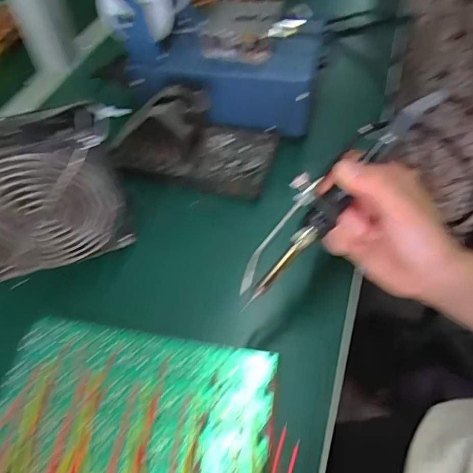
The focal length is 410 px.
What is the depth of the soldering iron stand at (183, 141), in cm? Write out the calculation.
Endpoints: (124, 123), (272, 163)
True size ≈ 14.3 cm
Size in the image = √((272 − 124)² + (163 − 123)²) = 153 px
Distance from the camera = focal length × true size ÷ size in the image = 410 × 14.3 ÷ 153 = 38.3 cm
